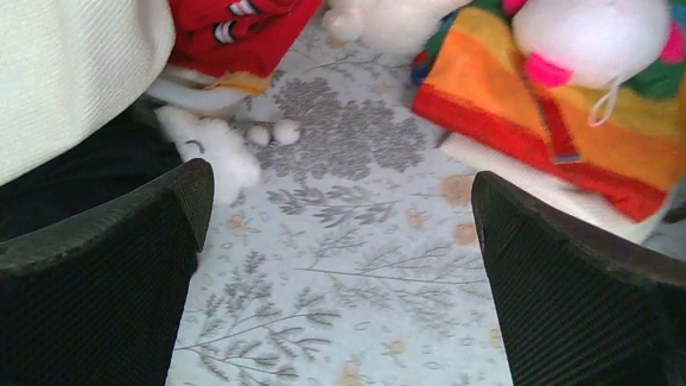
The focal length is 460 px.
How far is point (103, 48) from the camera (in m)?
0.24
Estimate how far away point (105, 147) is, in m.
0.30
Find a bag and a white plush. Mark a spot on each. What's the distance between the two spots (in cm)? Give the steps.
Bag: at (70, 21), depth ≈ 22.5 cm
White plush: at (208, 138), depth ≈ 34.1 cm
Offset in the image plane ≈ 6.9 cm
Depth offset = 34.1 - 22.5 = 11.6 cm
Total distance = √(offset in the image plane² + depth offset²) = √(6.9² + 11.6²) = 13.5 cm
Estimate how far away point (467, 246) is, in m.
0.37
